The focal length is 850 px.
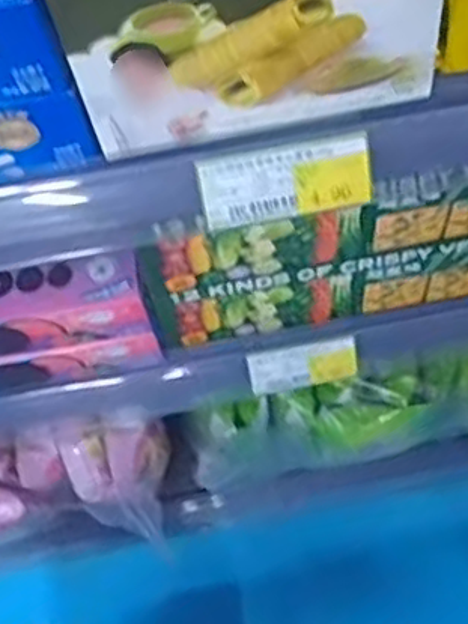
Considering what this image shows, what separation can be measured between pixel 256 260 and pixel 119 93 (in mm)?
211

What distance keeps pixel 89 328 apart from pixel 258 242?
0.138 metres

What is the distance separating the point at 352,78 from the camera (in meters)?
0.370

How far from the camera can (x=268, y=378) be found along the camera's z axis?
26.22 inches

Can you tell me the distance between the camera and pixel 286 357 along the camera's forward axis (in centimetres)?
65.9

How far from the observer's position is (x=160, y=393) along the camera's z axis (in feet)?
2.503

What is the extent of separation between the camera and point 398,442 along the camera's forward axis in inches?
31.77

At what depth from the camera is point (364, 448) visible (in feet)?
2.640

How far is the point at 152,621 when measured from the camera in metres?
0.981

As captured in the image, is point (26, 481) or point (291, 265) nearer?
point (291, 265)

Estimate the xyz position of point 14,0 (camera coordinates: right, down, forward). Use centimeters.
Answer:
(-8.1, -11.5, 30.6)

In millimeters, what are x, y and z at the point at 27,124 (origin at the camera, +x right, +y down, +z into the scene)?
(-90, -82, 368)

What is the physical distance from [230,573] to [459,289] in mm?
489

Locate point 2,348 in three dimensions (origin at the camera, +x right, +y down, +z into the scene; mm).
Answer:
(-157, 24, 584)

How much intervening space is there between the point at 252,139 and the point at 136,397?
0.407 m

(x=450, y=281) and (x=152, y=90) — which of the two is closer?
(x=152, y=90)

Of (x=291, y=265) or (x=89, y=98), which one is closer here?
(x=89, y=98)

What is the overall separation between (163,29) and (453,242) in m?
0.318

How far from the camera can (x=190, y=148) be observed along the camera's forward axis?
39.6 cm

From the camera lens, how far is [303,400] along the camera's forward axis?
0.755 meters

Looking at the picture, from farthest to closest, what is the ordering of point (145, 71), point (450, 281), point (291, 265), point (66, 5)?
1. point (450, 281)
2. point (291, 265)
3. point (145, 71)
4. point (66, 5)

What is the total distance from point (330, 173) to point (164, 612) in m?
0.707

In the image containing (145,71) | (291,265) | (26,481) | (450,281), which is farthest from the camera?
(26,481)
